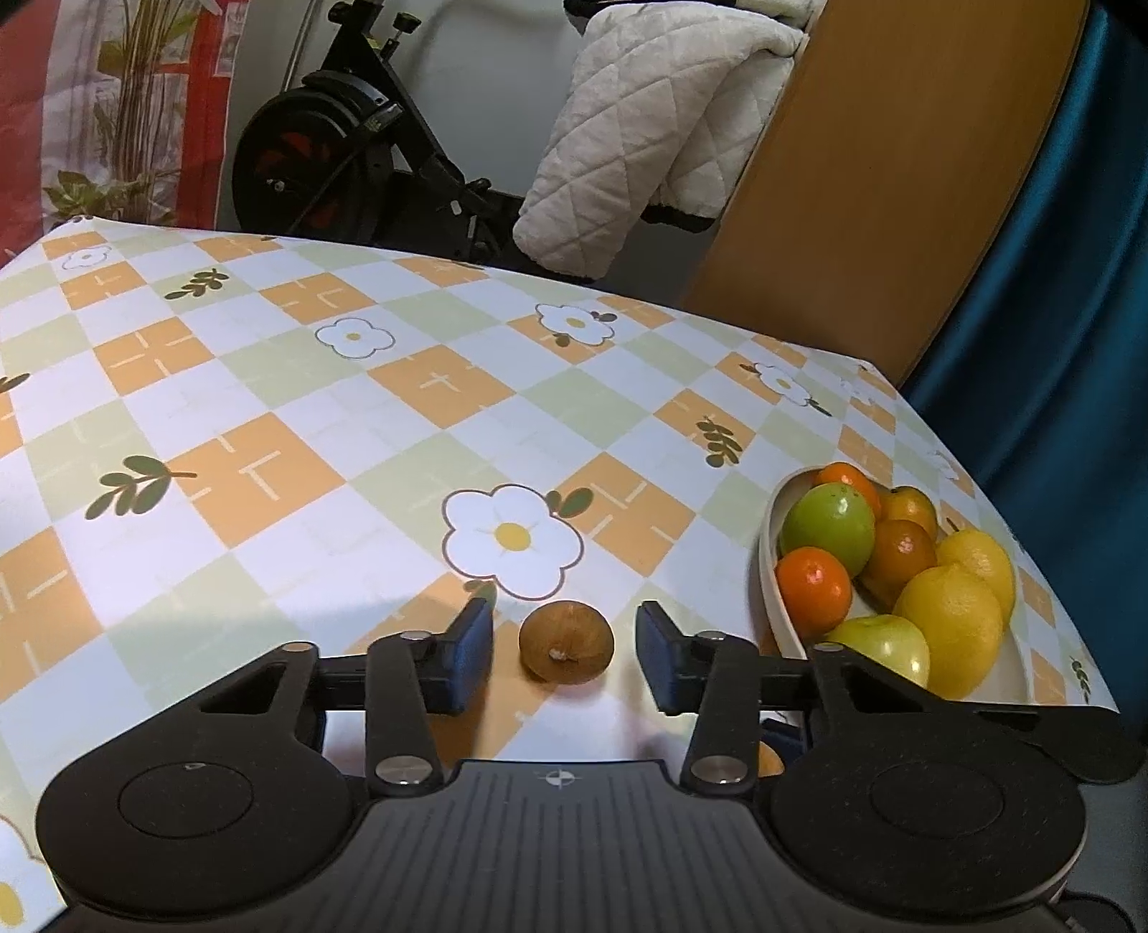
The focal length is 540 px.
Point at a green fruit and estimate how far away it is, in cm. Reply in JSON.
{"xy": [831, 519], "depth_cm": 20.9}
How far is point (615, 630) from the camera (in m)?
0.188
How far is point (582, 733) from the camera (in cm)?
15.5
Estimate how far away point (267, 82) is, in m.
0.903
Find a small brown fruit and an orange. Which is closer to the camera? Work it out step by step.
Small brown fruit: pixel (564, 639), depth ≈ 15.1 cm
Orange: pixel (815, 584), depth ≈ 18.4 cm
Comparison: 15.1 < 18.4
Closer to the camera: small brown fruit
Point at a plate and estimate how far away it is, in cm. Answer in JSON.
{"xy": [994, 691], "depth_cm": 20.6}
